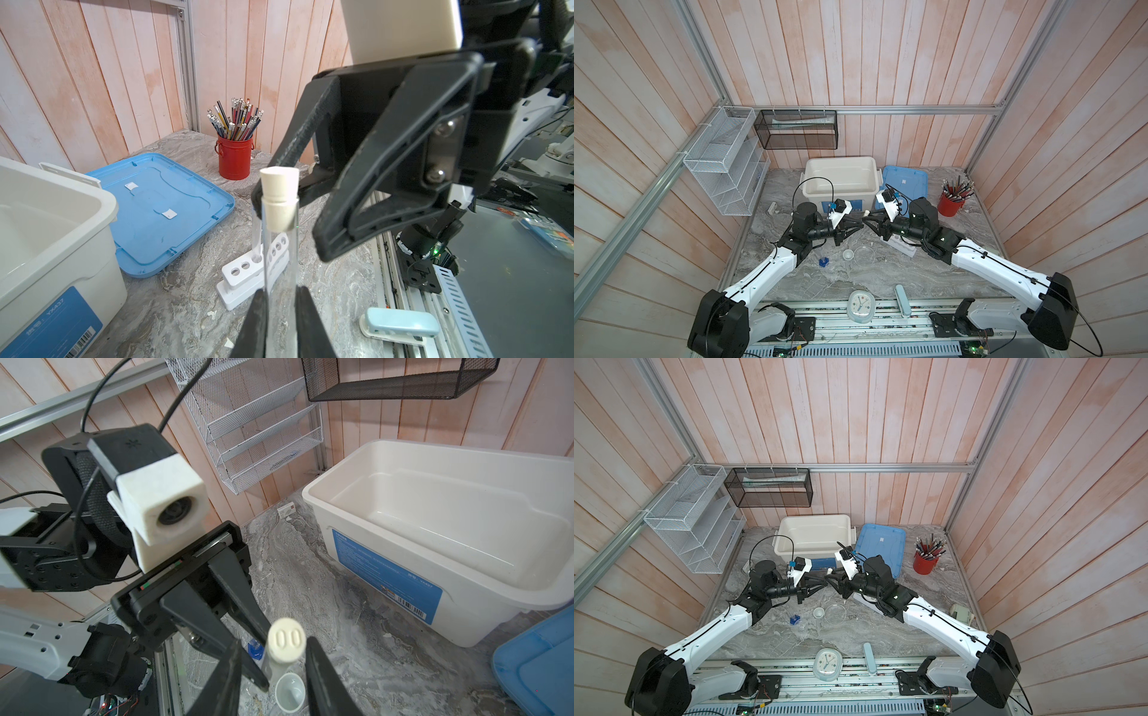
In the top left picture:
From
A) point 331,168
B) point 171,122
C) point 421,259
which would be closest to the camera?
point 331,168

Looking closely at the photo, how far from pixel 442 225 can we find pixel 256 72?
25.84 inches

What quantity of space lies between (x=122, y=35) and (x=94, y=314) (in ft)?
1.935

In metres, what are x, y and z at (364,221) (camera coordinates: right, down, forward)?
(0.035, 0.014, 0.085)

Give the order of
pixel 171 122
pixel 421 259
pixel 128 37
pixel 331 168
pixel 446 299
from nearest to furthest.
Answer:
pixel 331 168 < pixel 446 299 < pixel 421 259 < pixel 128 37 < pixel 171 122

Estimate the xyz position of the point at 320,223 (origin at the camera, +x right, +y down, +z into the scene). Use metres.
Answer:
(0.013, 0.012, 0.068)

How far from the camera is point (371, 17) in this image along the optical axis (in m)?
0.101

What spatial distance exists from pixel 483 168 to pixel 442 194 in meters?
0.019

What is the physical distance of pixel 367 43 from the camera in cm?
10.9

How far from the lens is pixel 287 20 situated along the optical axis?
586 mm

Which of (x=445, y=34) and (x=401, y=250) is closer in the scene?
(x=445, y=34)

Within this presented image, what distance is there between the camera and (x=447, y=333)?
0.341 metres

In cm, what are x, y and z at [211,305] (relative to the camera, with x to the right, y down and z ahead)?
(-10.9, 17.8, 31.7)

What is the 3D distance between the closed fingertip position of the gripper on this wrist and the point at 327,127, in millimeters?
90

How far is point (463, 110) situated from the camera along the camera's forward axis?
0.251 ft

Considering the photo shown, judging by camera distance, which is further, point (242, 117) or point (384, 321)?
point (242, 117)

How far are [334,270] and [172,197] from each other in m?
0.392

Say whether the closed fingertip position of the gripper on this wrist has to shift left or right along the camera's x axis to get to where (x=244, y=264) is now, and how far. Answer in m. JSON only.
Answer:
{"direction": "left", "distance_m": 0.060}

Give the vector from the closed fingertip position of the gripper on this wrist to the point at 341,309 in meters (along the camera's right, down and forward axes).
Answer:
(0.103, 0.149, 0.250)

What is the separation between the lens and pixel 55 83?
407mm

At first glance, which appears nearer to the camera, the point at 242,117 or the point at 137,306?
the point at 137,306

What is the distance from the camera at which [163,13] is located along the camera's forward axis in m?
0.593

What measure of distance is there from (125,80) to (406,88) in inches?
27.27

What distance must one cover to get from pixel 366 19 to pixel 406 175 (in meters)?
0.077

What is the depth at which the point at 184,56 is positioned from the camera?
68.6 cm

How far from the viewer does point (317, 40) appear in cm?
59.3

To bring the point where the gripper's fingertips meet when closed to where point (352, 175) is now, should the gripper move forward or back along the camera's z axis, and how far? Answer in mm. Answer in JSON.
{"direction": "back", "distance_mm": 22}
